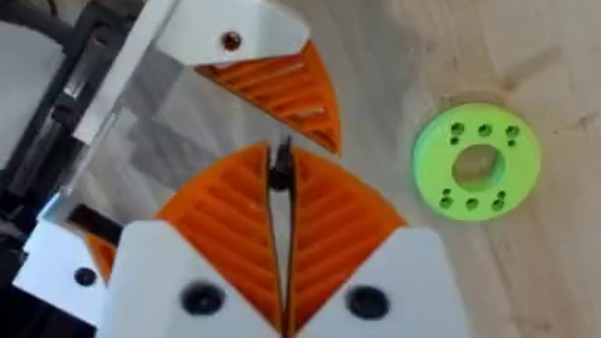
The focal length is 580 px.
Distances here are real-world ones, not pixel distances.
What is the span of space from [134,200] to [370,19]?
0.758 ft

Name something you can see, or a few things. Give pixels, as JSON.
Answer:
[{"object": "thin dark pin", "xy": [282, 164]}]

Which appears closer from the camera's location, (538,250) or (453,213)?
(453,213)

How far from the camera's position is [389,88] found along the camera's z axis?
1.382 ft

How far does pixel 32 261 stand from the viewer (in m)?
0.264

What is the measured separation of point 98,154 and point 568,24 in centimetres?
35.6

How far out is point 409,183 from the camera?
1.474 feet

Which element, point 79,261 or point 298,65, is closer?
point 298,65

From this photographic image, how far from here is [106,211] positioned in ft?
1.518

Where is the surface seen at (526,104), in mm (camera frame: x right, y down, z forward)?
(163, -47, 425)

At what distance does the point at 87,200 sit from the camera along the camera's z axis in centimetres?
46.0

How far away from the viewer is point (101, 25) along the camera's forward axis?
0.219m

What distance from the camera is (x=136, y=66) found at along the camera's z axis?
21.9cm

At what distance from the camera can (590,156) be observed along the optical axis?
1.442 ft

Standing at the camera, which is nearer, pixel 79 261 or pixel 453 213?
pixel 79 261

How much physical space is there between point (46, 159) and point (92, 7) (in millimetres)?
68

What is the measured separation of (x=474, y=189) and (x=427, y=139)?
2.22 inches

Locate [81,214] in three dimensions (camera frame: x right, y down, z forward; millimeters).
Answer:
(-107, 22, 276)
